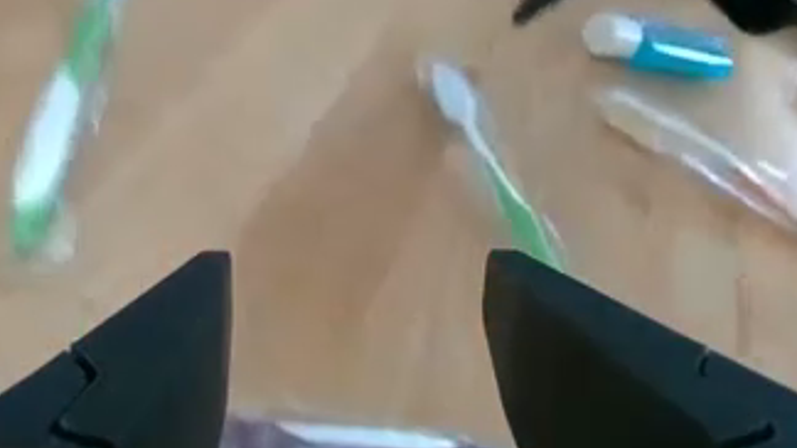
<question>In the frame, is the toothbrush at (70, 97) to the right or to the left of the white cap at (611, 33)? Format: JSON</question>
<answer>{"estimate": "left"}</answer>
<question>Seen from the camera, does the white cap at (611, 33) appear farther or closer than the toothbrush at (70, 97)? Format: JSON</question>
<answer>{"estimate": "farther"}</answer>
